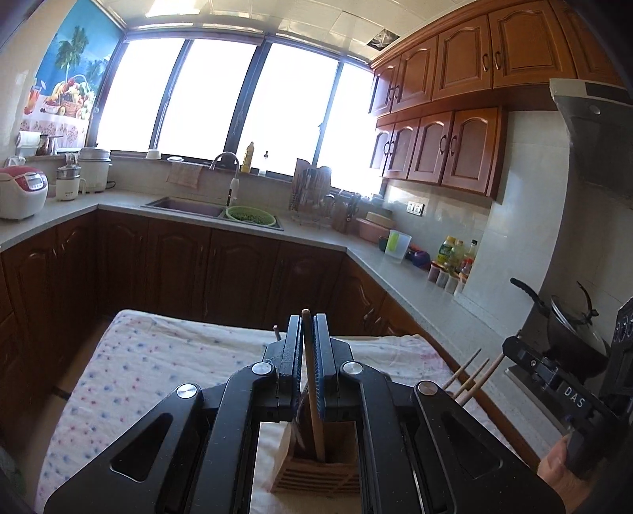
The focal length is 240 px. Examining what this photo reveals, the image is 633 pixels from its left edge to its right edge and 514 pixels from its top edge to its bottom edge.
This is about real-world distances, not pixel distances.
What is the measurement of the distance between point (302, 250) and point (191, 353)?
3.090ft

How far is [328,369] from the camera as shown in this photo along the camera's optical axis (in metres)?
0.078

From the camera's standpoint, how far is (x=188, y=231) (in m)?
1.134

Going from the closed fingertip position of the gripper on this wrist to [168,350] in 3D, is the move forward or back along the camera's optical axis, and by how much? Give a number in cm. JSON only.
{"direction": "forward", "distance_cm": 24.8}

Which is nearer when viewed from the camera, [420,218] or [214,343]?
[214,343]

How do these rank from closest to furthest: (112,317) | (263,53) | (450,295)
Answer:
(450,295) < (112,317) < (263,53)

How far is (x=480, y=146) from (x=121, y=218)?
1770 millimetres

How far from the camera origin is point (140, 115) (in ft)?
4.608

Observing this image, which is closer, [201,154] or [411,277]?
[411,277]

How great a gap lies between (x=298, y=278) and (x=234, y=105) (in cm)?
143.2

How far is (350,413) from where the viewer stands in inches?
2.51

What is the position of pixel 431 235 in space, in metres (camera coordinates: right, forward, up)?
(0.812, 1.406, 0.151)

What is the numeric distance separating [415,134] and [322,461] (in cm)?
155.5

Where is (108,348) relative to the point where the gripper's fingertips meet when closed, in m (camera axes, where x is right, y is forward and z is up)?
(-0.356, 0.184, -0.126)

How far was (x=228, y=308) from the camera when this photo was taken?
1.324 meters

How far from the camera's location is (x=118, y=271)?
110.8 cm

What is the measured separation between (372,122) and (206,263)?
1.688 metres

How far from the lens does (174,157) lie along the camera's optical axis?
1.566m

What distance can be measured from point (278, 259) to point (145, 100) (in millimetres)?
1767

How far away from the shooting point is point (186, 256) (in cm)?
117.6

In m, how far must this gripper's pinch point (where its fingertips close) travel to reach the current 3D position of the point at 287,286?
1.221

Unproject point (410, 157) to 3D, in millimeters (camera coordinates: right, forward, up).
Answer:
(628, 1268, 610)

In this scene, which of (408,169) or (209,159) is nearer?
(408,169)

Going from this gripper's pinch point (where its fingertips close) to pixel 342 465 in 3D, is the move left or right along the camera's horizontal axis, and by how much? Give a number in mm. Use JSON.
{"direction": "right", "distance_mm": 35}

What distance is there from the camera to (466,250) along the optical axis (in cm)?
109.4

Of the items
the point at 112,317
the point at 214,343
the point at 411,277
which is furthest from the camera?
the point at 112,317

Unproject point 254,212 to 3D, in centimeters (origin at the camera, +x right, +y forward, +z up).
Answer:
(-30.6, 144.5, 28.3)
